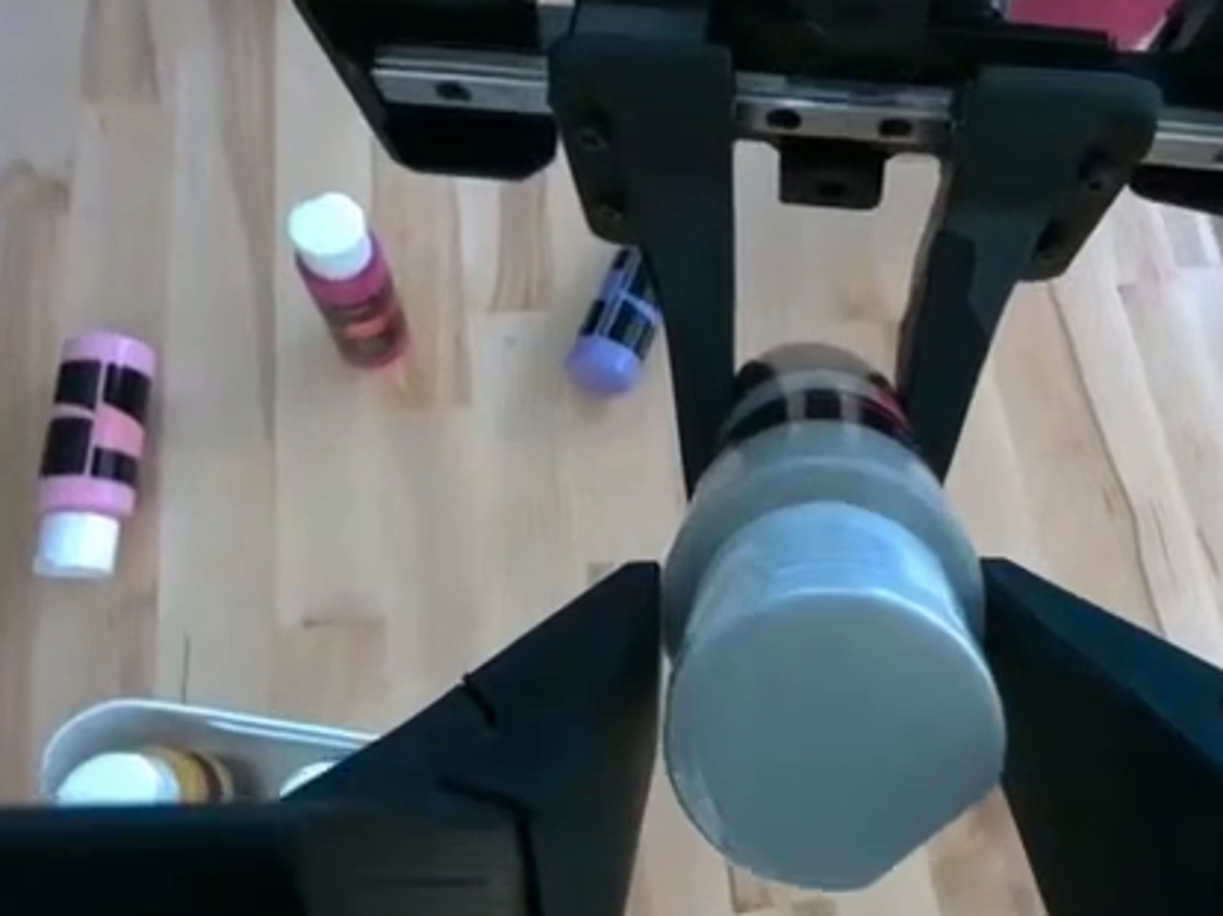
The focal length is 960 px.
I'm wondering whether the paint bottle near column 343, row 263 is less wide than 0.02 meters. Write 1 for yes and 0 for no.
0

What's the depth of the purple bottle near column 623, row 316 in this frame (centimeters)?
44.3 centimeters

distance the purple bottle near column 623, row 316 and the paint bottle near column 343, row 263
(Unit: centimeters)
12.4 centimeters

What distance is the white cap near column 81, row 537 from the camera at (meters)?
0.375 meters

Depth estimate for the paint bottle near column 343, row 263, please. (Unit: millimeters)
368 millimeters

